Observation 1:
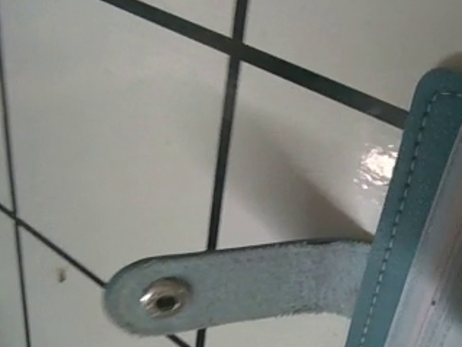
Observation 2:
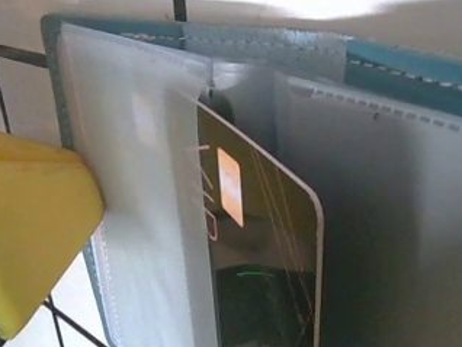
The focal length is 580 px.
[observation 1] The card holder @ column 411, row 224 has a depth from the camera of 10.9 cm.
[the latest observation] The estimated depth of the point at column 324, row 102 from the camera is 8.6 cm.
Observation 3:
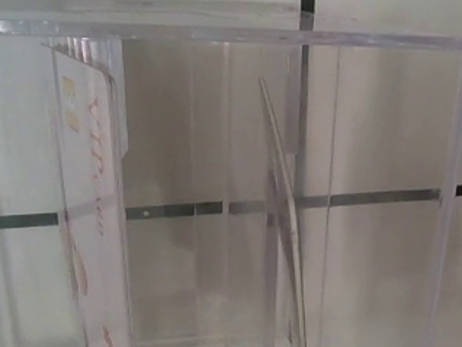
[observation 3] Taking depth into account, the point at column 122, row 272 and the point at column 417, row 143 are 10.5 cm apart.
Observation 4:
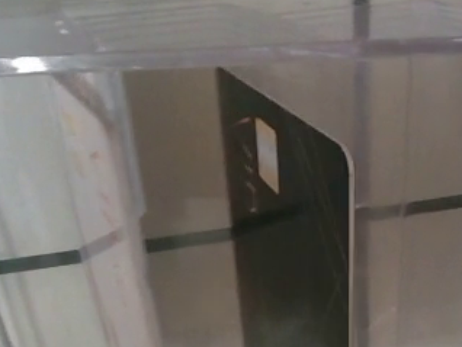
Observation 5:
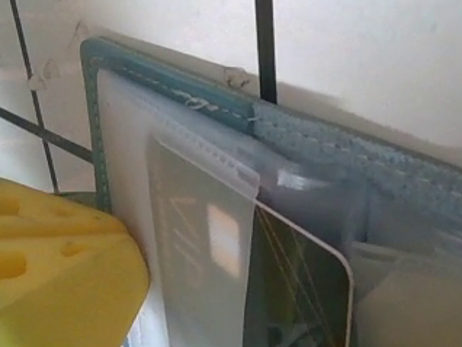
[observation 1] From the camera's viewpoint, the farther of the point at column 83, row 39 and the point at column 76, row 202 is the point at column 76, row 202.
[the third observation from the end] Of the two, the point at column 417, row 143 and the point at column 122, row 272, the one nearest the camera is the point at column 122, row 272.
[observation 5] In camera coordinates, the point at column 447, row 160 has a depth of 7.1 cm.
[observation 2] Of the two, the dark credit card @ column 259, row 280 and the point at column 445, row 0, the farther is the dark credit card @ column 259, row 280.
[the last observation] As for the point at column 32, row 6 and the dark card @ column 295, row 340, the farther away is the point at column 32, row 6.
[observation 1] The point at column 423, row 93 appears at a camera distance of 10.3 cm.
